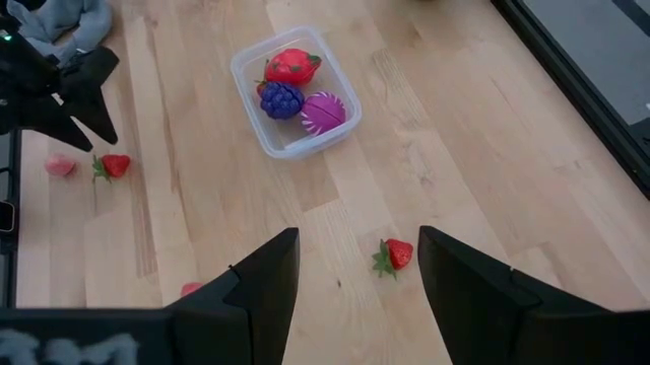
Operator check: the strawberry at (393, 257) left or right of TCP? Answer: Right, judging by the image.
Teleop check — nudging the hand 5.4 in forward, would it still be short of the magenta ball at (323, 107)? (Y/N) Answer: Y
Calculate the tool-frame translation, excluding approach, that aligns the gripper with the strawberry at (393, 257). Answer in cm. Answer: The gripper should go 5.7 cm to the right and 13.0 cm down.
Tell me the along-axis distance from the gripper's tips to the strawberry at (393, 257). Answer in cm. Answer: About 19.2 cm, forward only.
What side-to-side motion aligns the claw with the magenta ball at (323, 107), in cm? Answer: Roughly 1.5 cm to the left.
